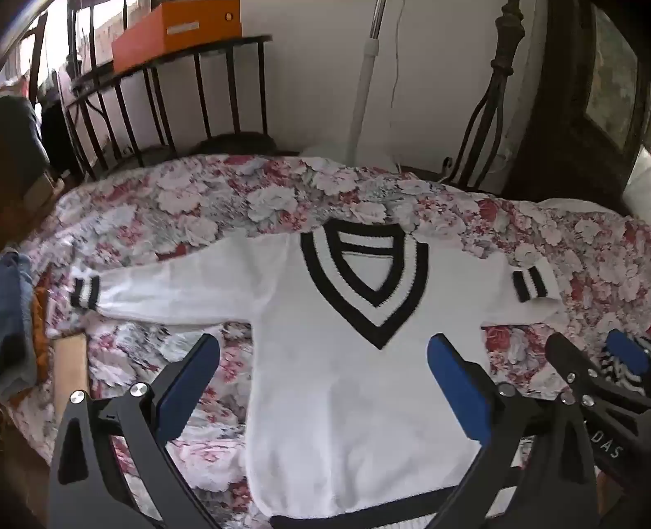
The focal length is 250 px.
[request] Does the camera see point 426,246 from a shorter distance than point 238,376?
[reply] no
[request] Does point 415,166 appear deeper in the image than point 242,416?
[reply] yes
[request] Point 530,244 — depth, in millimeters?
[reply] 444
